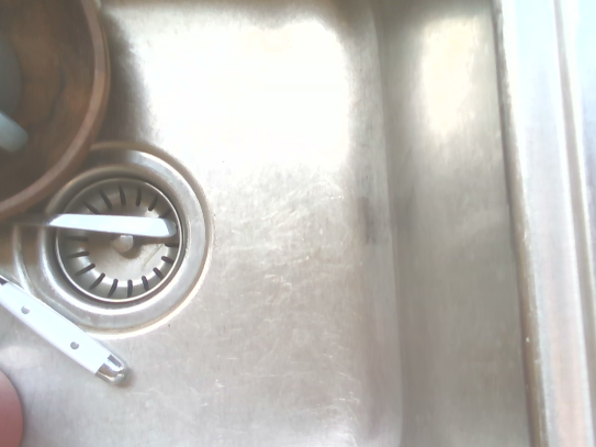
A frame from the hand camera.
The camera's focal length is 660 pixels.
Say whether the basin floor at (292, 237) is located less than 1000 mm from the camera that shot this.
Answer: Yes.
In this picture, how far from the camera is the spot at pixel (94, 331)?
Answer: 391 mm.
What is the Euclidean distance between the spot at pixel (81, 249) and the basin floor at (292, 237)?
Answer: 128 mm.
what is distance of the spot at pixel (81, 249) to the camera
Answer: 401 mm.
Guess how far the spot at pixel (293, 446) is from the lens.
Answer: 393 mm.
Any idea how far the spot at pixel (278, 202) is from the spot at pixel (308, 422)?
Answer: 132 mm.
